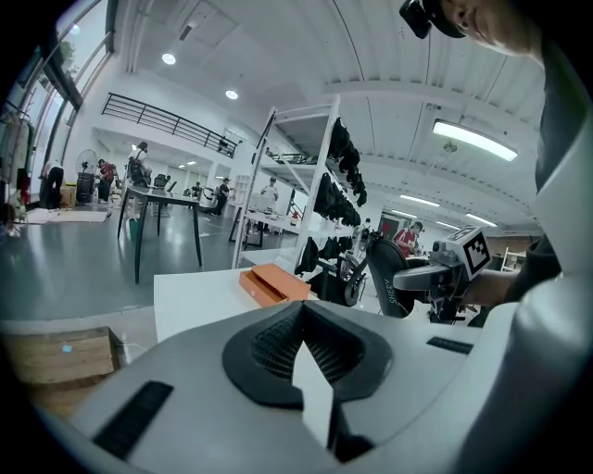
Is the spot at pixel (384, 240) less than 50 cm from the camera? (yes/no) yes
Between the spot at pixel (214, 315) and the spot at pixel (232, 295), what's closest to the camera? the spot at pixel (214, 315)
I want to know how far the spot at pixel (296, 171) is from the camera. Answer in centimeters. ~95.5 cm
